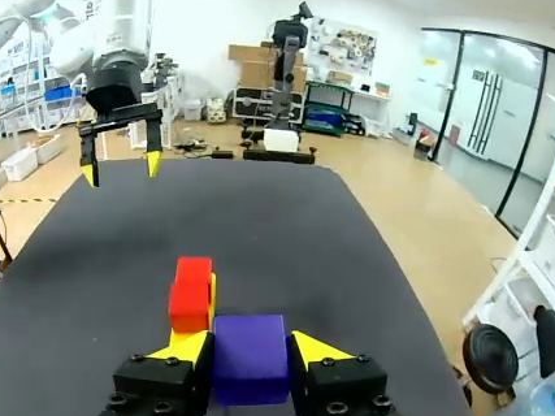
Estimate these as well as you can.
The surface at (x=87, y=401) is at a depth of 17.7 centimetres.
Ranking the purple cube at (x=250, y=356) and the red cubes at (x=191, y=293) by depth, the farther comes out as the red cubes.
